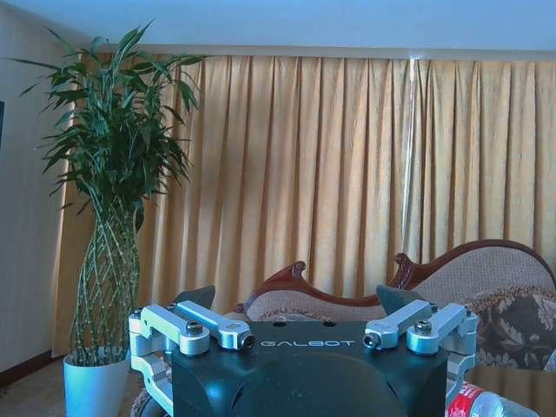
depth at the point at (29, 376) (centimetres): 227
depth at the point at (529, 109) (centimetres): 241
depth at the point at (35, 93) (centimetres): 223
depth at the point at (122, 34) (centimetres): 219
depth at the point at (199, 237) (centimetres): 251
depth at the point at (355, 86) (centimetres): 249
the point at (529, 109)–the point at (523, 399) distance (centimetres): 254
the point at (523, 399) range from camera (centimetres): 55
